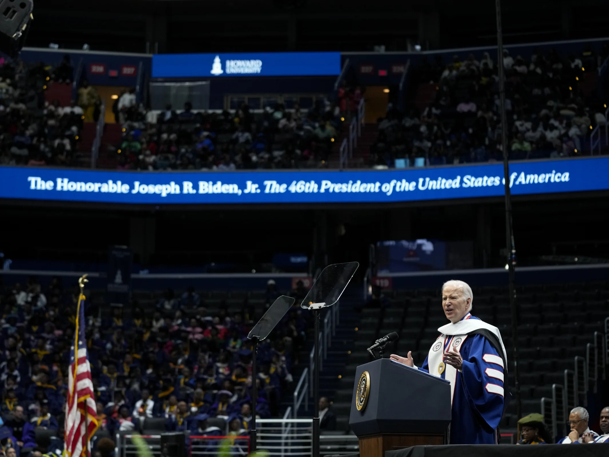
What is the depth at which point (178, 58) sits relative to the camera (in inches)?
1060

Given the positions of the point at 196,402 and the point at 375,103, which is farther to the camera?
the point at 375,103

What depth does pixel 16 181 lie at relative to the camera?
2247cm

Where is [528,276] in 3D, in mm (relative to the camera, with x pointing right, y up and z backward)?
(5144, -1091, -22459)

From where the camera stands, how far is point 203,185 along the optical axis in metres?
23.0

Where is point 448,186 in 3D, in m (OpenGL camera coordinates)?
(3.26, 0.95, -22.15)

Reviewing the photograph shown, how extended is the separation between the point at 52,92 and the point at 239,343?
10824mm

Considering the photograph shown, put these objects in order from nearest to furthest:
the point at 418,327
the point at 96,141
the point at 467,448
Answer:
the point at 467,448
the point at 418,327
the point at 96,141

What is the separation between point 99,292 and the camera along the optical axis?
22670 millimetres

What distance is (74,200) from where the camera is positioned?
74.8 ft

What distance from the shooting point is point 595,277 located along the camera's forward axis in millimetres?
21766

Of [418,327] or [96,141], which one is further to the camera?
[96,141]

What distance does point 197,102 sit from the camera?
2679 centimetres

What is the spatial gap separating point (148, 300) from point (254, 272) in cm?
277

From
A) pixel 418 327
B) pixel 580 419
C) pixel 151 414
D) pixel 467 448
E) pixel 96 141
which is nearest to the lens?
pixel 467 448

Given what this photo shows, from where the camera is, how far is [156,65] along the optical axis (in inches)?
1059

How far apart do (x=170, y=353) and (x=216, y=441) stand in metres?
4.44

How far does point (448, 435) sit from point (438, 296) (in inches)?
616

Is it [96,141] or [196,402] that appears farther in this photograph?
[96,141]

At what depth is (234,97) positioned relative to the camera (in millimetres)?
27440

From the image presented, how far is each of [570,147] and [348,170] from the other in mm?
5018

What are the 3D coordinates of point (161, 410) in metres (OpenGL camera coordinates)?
(-2.44, -3.10, -16.64)

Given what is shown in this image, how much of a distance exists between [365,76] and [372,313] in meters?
8.78
